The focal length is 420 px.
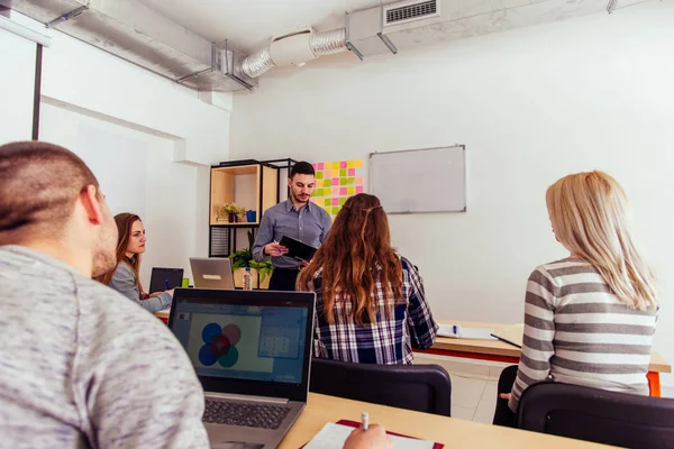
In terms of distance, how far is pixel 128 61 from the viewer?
405 centimetres

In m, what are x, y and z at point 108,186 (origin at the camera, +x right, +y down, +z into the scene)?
(-2.12, -0.35, 3.89)

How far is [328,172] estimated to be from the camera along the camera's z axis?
436 centimetres

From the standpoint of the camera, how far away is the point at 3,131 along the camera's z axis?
254cm

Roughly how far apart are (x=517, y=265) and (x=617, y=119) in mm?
1379

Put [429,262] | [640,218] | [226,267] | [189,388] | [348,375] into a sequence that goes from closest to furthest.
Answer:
[189,388], [348,375], [226,267], [640,218], [429,262]

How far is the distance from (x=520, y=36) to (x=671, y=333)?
2636mm

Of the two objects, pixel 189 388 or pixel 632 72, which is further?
pixel 632 72

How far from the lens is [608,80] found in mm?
3348

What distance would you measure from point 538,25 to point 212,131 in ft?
11.2

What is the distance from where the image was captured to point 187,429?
18.9 inches

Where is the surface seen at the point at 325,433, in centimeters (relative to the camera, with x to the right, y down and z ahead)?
(-3, 45, 91)

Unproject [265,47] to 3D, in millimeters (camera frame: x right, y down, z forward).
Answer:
(-709, -1759, 4180)

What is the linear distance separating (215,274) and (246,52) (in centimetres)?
293

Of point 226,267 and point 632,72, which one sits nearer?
point 226,267

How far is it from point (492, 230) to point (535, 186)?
0.50 meters

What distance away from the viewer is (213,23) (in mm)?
3992

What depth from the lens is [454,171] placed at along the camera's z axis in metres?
3.79

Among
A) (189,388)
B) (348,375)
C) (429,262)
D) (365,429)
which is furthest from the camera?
(429,262)

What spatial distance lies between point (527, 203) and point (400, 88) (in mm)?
1609

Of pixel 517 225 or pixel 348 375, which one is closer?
pixel 348 375

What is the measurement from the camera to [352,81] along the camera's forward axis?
14.1 feet

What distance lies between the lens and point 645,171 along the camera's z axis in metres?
3.22
